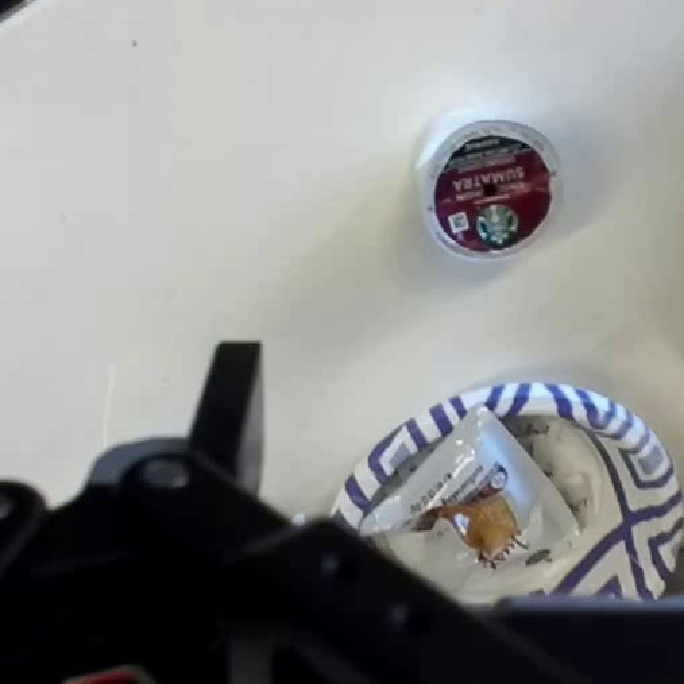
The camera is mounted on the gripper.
How wide is the container near column 489, row 188 where the fingers would close on it? [mm] No need to be exact.

44 mm, roughly.

quick check: the container near column 489, row 188 or the packet near column 475, row 495 closer to cam?

The container is closest.

The container near column 489, row 188 to the packet near column 475, row 495, how far? [mm] No need to be exact.

Just about 128 mm.

